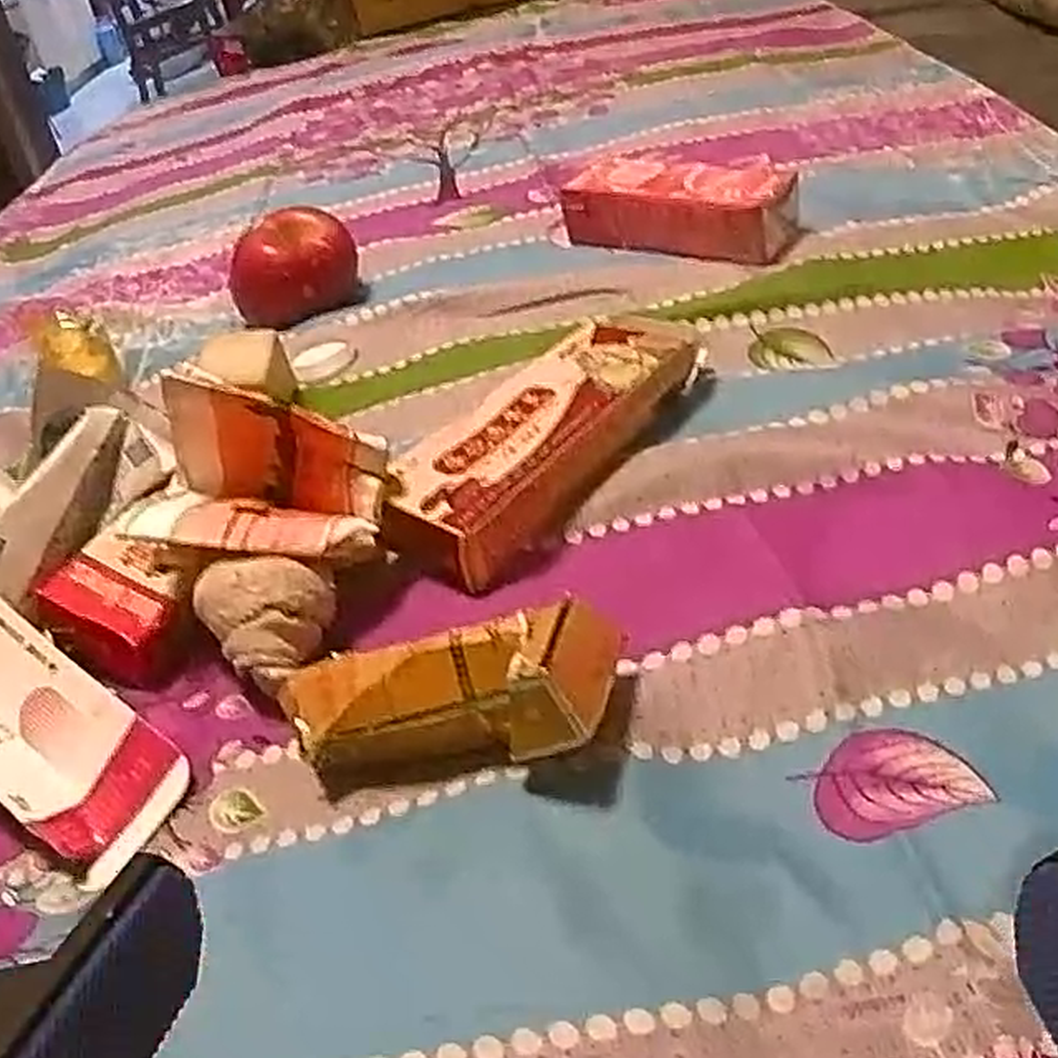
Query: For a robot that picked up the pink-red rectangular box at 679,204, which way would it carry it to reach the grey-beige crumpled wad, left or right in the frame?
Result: left
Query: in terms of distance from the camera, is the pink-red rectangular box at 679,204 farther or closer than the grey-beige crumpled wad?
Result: farther
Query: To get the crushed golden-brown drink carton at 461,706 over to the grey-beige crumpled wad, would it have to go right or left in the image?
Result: left
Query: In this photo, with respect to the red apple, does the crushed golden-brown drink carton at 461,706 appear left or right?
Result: right
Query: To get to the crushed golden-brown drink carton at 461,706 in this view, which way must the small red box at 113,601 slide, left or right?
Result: right
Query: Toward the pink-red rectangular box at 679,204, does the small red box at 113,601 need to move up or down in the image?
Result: up
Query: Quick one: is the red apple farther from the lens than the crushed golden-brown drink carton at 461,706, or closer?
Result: farther
